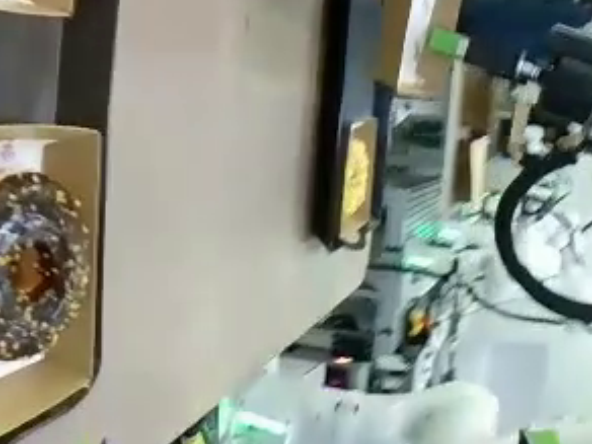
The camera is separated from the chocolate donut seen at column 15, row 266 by 33.3 cm.
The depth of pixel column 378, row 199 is 110.8 cm.
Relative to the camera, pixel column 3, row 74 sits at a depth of 35.0 cm.
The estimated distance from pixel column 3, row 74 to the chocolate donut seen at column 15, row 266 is 9.9 cm.
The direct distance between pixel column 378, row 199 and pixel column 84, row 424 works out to 71.9 cm.
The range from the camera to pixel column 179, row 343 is 58.6 cm.
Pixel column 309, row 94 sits 82.0 cm from the camera.
